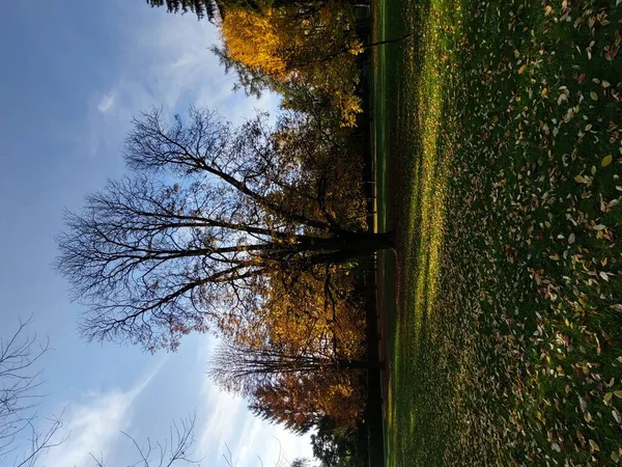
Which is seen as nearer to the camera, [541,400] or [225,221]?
[541,400]

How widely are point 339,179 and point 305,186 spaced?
7.87 ft

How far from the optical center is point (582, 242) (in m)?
5.10

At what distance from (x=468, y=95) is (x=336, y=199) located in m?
12.0

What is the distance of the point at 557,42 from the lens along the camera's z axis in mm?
5617

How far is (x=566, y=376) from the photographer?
5199 mm

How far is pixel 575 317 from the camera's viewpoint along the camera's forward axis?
511 centimetres

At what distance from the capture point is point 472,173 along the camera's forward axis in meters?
8.40

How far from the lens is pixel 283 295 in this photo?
1808 cm

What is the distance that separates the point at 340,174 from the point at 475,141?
13.5 meters

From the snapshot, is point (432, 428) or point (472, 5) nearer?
point (472, 5)

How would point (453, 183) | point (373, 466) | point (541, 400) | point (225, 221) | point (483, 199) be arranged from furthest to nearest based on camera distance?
point (373, 466)
point (225, 221)
point (453, 183)
point (483, 199)
point (541, 400)

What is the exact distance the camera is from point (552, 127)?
5660 millimetres

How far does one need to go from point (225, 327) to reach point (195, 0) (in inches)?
578

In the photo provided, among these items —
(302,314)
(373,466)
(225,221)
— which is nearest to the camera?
(225,221)

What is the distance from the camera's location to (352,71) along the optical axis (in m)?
20.6

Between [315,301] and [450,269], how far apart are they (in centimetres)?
1151

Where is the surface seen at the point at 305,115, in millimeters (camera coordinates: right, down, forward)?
(-328, -6776, 24328)

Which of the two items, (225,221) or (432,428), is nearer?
(432,428)

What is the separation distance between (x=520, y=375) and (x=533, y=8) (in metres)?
5.33

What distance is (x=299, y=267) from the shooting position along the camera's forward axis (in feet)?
56.3

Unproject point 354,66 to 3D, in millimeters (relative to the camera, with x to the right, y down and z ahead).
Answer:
(2099, -8117, 20609)

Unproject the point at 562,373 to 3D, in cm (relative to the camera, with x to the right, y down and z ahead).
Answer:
(312, 173, 524)
